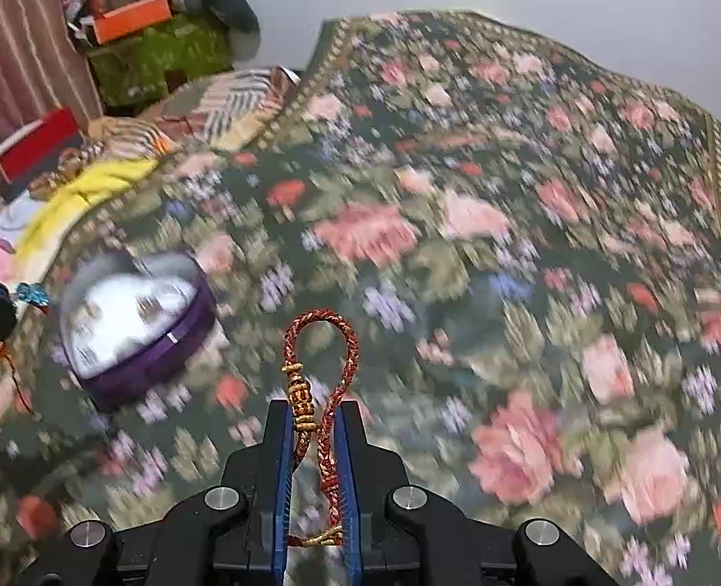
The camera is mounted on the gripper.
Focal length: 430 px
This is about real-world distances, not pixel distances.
What's the length of the vector from point <83, 23> to point <214, 426>?
179.9 cm
What's the length of the vector from point <448, 415> to point <172, 543>?
16.9 cm
What's the length of the vector from point <189, 266> to point <333, 56>?
52.8 cm
